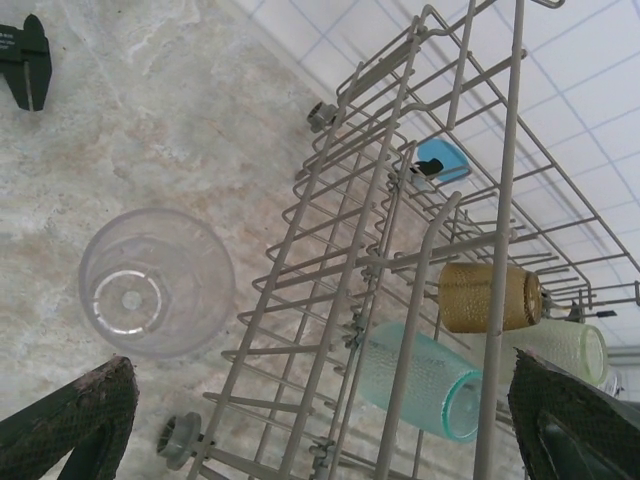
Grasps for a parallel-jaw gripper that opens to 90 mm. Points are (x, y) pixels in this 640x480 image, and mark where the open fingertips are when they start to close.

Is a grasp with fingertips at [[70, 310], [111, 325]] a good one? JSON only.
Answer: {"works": false, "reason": "slips"}

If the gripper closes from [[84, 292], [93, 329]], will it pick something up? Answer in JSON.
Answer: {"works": false, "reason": "finger_hits_object"}

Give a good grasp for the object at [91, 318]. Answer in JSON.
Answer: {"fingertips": [[70, 329], [111, 308]]}

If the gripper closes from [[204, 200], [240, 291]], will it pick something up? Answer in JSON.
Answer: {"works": false, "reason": "slips"}

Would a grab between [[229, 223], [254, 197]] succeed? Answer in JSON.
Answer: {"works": false, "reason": "misses"}

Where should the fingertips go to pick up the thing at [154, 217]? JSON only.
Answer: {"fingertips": [[172, 197], [179, 245]]}

